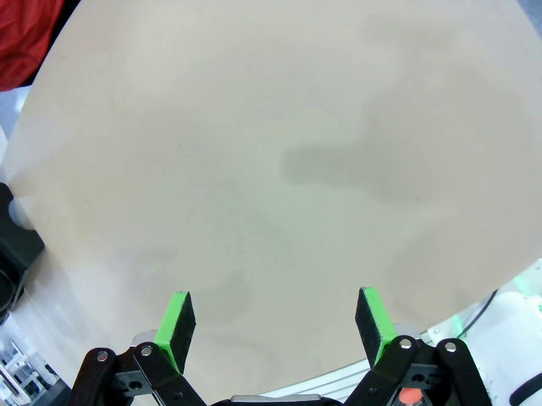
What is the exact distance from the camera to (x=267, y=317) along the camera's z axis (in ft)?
1.19

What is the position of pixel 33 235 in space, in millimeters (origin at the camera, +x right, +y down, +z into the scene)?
(-424, 47, 430)

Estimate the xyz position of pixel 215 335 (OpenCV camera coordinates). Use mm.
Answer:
(-77, 174, 395)

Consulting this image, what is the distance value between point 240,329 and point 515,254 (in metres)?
0.35

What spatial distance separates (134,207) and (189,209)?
0.08 meters

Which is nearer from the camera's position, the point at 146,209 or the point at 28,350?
the point at 146,209

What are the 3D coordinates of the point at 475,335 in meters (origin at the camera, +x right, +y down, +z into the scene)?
(0.331, 0.205, 0.391)

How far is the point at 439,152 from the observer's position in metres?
0.25

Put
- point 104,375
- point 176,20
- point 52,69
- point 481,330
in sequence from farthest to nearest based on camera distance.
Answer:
point 481,330
point 52,69
point 176,20
point 104,375

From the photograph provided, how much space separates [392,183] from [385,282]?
109mm

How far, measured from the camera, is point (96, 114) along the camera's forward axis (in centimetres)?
32.7

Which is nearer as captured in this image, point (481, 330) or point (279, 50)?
point (279, 50)

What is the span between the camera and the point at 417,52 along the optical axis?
227 millimetres

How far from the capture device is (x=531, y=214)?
24.1cm

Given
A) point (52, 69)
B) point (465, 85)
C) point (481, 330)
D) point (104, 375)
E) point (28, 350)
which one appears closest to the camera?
point (104, 375)

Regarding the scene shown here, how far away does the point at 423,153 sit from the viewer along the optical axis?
0.26 metres

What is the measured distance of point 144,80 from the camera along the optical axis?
0.976ft

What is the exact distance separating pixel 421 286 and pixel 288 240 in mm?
154

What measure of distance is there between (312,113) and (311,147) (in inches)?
1.25

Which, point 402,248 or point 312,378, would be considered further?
point 312,378

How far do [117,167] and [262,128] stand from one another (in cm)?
19.2

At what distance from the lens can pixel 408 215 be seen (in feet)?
0.91

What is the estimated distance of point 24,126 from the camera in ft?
1.21
